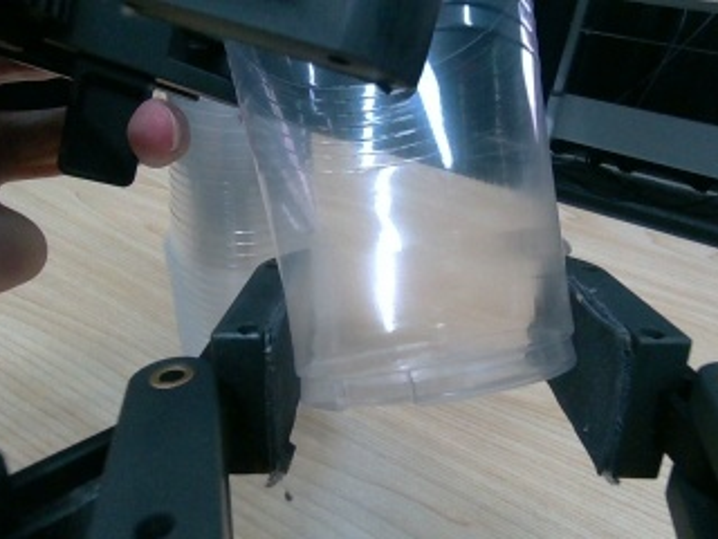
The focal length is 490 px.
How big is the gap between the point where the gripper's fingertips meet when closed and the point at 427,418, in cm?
16.9

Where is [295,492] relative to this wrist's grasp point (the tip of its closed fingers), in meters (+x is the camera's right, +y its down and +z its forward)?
(-0.042, 0.096, 0.113)

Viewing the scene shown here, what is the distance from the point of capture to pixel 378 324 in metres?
0.078

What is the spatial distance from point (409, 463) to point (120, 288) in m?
0.225

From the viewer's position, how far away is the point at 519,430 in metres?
0.258

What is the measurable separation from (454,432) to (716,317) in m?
0.233

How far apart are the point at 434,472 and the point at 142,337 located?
0.188 meters

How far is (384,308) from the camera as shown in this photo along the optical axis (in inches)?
3.05

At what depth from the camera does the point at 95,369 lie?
277 millimetres

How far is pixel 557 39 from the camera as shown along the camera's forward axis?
1.512 meters

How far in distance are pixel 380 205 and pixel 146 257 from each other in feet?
1.076

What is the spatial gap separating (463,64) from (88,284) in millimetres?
330

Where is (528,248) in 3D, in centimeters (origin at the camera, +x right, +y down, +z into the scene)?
(2.8, -0.3, 7.9)

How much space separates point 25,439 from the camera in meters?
0.240

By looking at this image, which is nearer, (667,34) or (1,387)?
(1,387)

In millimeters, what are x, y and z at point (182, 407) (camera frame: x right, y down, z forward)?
(-22, 17, 62)

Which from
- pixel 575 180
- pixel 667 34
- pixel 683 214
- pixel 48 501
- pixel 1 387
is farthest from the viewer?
pixel 575 180

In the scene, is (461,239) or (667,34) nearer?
(461,239)

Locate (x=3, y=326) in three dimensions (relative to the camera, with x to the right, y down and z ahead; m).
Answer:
(-0.214, 0.035, 0.300)

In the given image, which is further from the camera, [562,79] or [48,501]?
[562,79]

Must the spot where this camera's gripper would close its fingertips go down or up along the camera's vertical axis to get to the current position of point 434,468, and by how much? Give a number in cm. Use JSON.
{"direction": "down", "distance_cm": 9.1}

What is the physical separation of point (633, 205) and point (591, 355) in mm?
1940

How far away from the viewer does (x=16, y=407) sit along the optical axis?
0.254 metres

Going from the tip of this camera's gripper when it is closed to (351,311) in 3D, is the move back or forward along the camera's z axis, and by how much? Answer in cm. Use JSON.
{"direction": "back", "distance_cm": 3.3}

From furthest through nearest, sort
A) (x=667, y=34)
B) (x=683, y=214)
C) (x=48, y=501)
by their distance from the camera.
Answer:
1. (x=683, y=214)
2. (x=667, y=34)
3. (x=48, y=501)

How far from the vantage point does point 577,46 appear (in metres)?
1.468

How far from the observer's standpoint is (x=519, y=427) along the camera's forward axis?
0.259 meters
